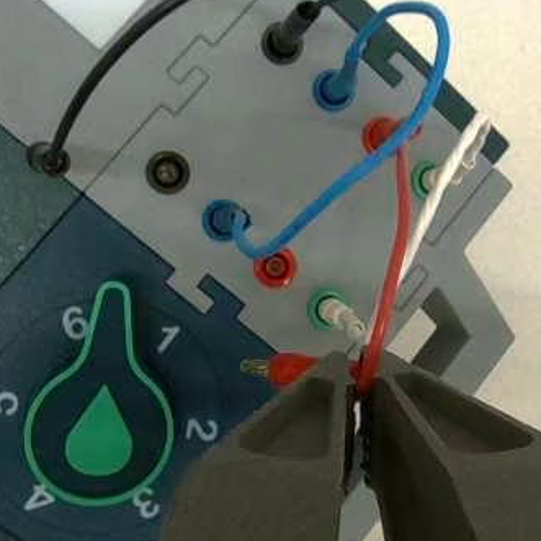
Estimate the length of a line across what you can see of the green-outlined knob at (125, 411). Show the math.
Actual span ≈ 3.7 cm
Edge pixels: (60, 372), (171, 438)
Span in pixels = √((171 - 60)² + (438 - 372)²) = 129 px
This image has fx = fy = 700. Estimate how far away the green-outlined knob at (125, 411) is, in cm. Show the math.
Depth = focal length · actual span / span in pixels = 700 · 3.7 / 129 = 20.1 cm
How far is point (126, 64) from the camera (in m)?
0.22
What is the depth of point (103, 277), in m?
0.22
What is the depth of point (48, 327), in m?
0.21
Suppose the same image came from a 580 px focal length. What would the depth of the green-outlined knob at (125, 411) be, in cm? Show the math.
Depth = focal length · actual span / span in pixels = 580 · 3.7 / 129 = 16.6 cm
